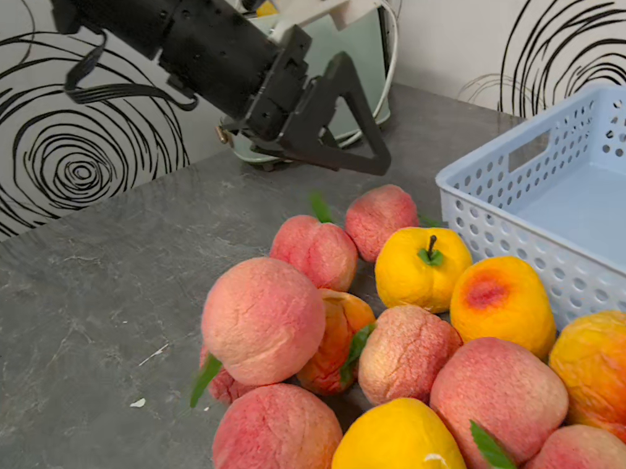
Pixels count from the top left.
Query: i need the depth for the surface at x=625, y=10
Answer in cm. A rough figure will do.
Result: 46 cm
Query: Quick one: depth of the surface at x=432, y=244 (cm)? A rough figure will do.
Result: 29 cm
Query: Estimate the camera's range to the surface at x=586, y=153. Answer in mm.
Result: 431 mm
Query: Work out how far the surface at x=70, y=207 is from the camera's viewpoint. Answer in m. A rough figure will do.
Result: 0.68 m
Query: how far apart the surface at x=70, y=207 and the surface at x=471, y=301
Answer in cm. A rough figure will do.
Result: 62 cm
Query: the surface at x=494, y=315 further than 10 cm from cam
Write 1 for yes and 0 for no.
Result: 1
